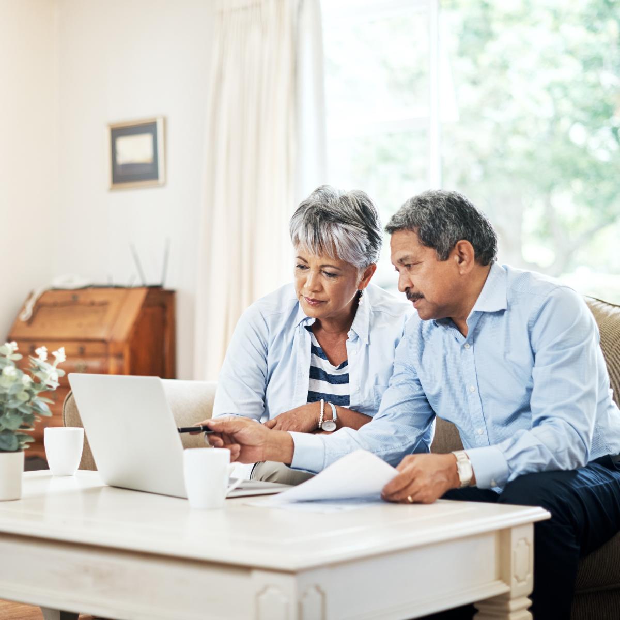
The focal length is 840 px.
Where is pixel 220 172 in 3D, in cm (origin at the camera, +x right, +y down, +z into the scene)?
(-42, -65, 396)

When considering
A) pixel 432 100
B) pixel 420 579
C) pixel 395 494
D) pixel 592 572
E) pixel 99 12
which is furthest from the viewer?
pixel 99 12

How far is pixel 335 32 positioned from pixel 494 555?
3409 mm

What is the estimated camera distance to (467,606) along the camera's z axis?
1.51 metres

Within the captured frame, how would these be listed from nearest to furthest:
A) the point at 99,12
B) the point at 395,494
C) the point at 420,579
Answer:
the point at 420,579 < the point at 395,494 < the point at 99,12

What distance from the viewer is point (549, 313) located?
1.66 meters

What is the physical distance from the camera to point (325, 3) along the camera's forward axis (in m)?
4.04

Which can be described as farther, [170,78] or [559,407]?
[170,78]

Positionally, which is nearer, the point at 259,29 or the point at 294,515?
the point at 294,515

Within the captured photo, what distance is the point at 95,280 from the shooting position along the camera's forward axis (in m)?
4.50

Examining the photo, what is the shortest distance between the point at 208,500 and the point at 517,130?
4.49m

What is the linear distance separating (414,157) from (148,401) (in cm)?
322

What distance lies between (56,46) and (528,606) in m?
4.21

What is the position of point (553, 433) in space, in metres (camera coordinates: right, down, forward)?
(0.44, 0.23, 1.52)

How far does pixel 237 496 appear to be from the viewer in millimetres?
1422

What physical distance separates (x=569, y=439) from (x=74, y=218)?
3.61 metres

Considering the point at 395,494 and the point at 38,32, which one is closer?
the point at 395,494

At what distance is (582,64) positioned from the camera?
16.3 feet

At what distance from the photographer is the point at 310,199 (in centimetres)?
205

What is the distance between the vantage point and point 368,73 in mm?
4207

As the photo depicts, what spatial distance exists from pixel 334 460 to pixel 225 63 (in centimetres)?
279

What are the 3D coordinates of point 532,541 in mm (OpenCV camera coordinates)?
(338, 351, 1272)

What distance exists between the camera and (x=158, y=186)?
430 centimetres
